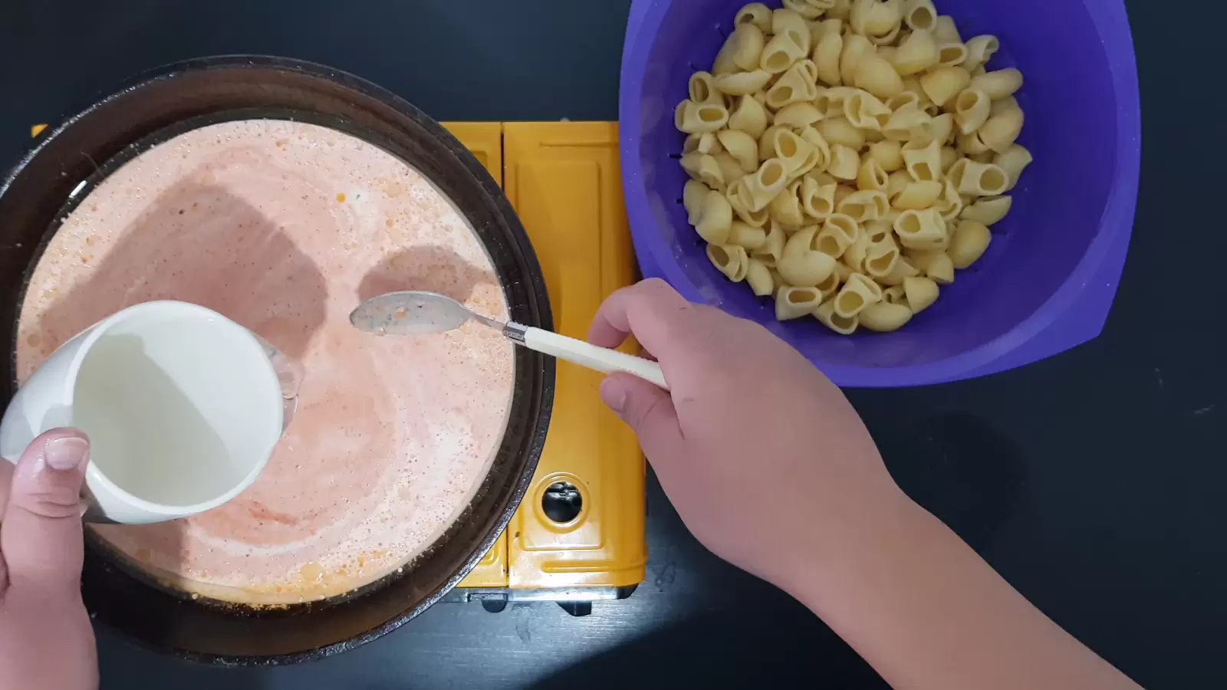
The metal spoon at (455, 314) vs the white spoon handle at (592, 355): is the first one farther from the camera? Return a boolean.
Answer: True
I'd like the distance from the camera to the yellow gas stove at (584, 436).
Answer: About 0.543 m.
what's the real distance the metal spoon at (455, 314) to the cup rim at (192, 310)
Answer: About 0.127 m.
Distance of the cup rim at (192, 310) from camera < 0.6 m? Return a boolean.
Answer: True
